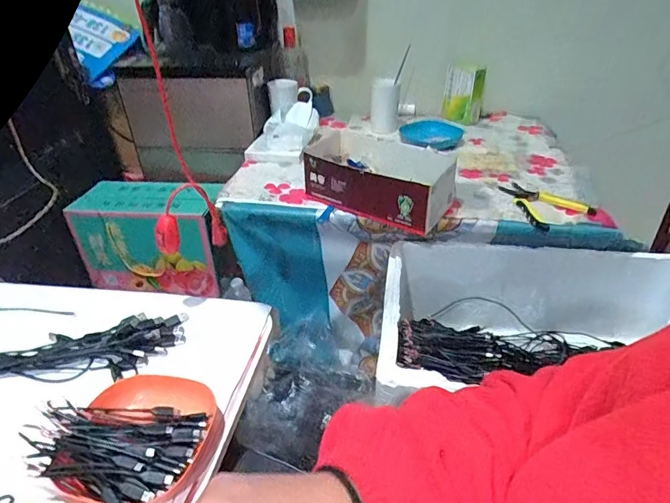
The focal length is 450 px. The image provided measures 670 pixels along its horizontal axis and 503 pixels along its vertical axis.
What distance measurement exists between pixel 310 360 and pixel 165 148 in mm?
616

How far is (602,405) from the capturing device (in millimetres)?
251

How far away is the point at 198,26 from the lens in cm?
105.6

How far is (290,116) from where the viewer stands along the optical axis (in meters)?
1.067

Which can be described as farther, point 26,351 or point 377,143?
point 377,143

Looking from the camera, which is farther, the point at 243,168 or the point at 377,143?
the point at 243,168

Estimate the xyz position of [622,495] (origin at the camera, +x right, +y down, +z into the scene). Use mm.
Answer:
(137, 116, 213)

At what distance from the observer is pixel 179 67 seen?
1.098m

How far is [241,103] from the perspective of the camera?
966mm

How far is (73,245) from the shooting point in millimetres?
1022

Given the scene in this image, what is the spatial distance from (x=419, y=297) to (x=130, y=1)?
3.328ft

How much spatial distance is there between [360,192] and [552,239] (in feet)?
1.143

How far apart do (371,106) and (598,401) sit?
974mm

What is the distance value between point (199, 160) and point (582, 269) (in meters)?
0.835

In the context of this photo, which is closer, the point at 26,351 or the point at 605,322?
the point at 26,351

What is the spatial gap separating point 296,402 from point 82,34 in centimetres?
101.3

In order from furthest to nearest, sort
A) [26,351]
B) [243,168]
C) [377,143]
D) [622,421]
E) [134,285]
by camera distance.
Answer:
[134,285] > [243,168] > [377,143] > [26,351] > [622,421]

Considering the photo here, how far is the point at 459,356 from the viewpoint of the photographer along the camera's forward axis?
0.664 meters

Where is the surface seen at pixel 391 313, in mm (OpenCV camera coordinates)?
(91, 100, 717)

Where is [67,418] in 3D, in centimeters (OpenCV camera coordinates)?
(-26.1, 16.3, 43.6)

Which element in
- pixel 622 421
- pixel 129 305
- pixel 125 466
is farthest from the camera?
pixel 129 305

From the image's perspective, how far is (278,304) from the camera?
0.951m

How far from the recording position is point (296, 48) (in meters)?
1.164
